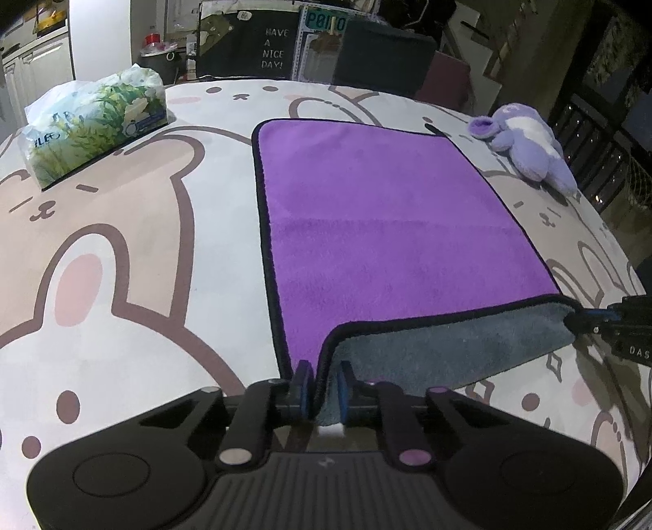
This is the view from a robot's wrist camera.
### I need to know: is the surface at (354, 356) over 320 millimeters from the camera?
No.

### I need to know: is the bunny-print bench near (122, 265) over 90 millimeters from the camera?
Yes.

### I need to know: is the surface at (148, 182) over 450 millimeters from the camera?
No.

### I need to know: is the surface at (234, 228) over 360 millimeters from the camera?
No.

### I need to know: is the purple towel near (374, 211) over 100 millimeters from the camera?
Yes.

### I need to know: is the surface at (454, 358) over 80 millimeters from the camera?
Yes.

